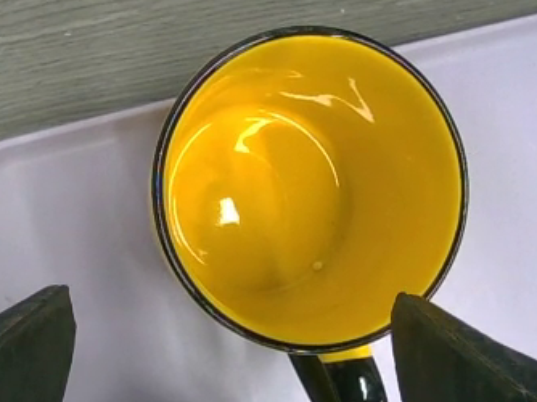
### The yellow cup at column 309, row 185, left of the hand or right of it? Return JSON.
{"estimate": "right"}

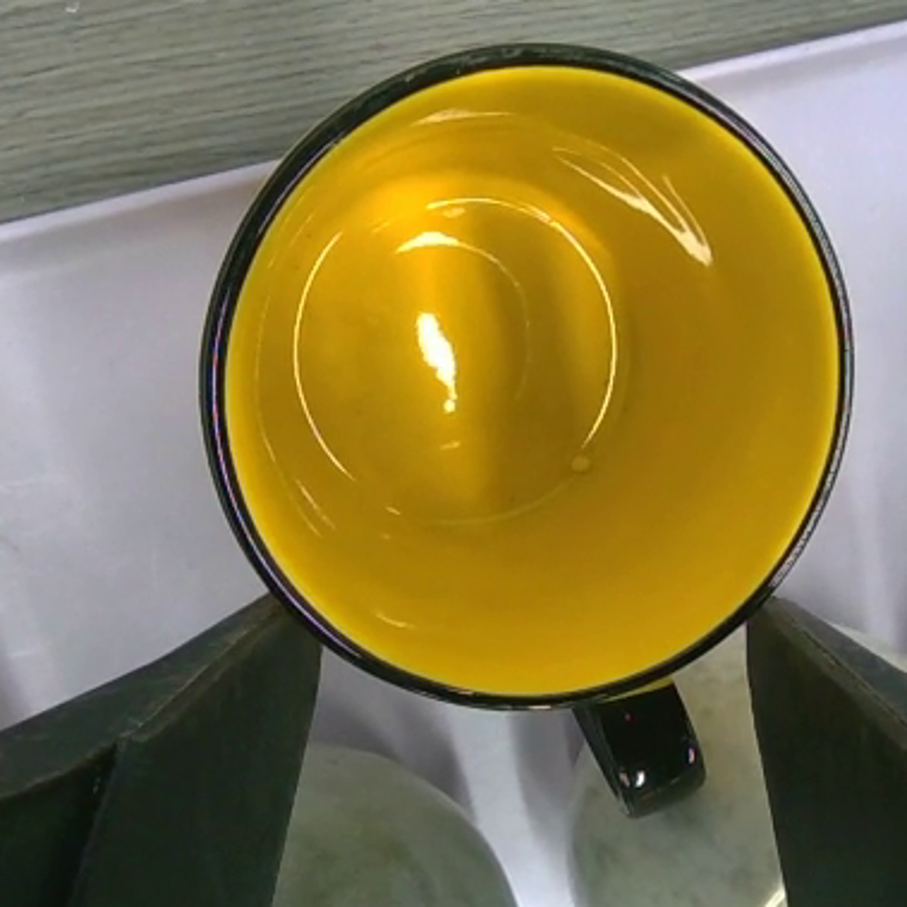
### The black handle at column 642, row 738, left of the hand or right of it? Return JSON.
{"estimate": "right"}

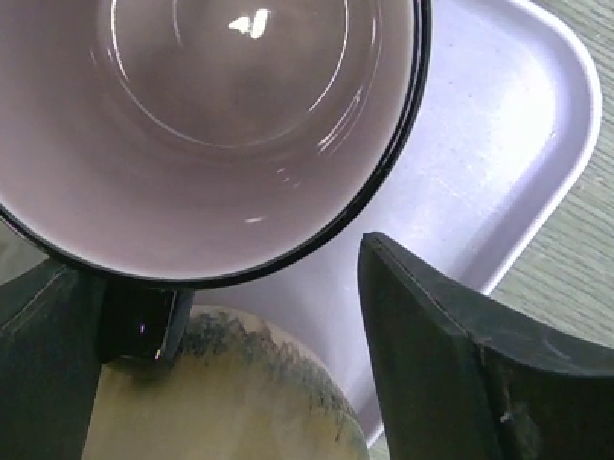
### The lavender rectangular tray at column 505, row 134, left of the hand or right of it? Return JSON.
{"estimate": "right"}

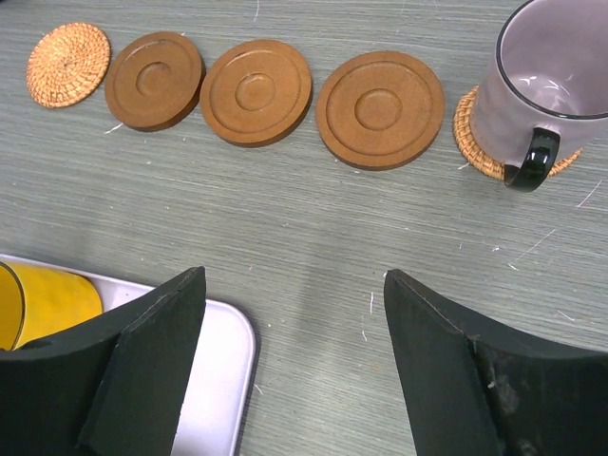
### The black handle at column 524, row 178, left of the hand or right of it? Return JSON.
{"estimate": "right"}

